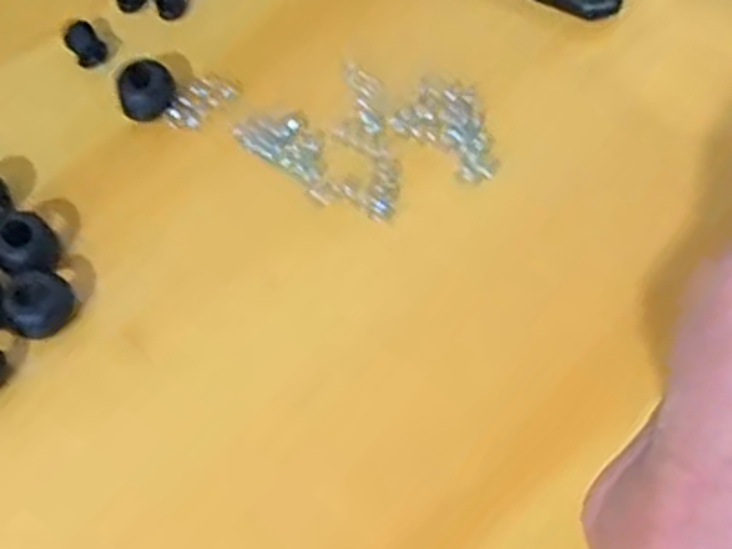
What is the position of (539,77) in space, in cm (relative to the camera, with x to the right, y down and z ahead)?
(4.9, -5.6, 28.4)

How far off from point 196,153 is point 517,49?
97 millimetres

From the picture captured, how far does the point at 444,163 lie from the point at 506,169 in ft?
0.05

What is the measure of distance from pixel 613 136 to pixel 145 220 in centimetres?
12.8

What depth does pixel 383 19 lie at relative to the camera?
299 millimetres

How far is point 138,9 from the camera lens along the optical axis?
1.006 ft

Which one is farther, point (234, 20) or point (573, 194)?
point (234, 20)

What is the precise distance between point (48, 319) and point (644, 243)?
0.502ft

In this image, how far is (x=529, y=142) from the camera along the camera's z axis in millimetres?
274

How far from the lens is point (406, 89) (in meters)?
0.29

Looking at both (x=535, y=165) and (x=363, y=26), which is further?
(x=363, y=26)

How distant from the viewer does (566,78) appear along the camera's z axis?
11.13 inches

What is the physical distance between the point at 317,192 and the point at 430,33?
2.49 inches

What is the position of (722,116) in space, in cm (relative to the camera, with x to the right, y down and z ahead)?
(9.6, -4.3, 27.3)

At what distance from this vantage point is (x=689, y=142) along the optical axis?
268mm

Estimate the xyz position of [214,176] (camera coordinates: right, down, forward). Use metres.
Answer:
(-0.042, -0.027, 0.276)

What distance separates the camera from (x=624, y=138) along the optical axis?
270 mm

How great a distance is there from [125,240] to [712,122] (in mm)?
161

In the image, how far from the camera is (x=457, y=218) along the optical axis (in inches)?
10.48

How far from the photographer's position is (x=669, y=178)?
263 millimetres

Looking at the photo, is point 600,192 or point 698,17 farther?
point 698,17
